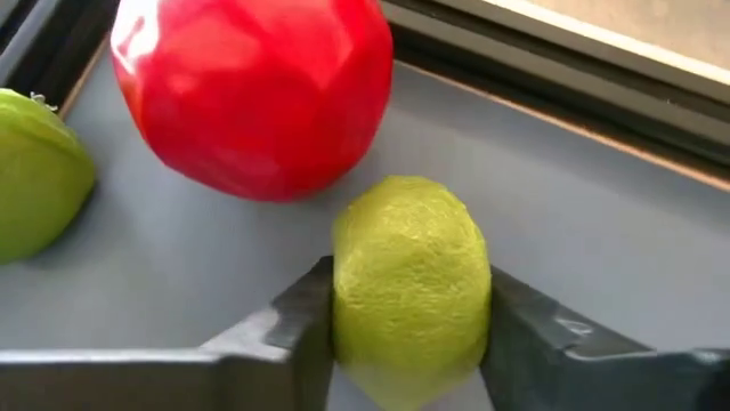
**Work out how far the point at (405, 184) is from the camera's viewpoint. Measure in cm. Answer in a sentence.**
Measured from the camera, the point at (405, 184) is 9.3 cm away.

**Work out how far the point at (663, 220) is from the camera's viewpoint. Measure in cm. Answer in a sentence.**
Measured from the camera, the point at (663, 220) is 13.1 cm away.

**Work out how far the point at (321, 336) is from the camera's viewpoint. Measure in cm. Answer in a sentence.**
Measured from the camera, the point at (321, 336) is 7.9 cm away.

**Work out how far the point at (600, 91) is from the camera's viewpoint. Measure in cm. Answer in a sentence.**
Measured from the camera, the point at (600, 91) is 12.9 cm away.

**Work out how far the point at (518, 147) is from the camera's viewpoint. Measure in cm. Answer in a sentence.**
Measured from the camera, the point at (518, 147) is 14.0 cm away.

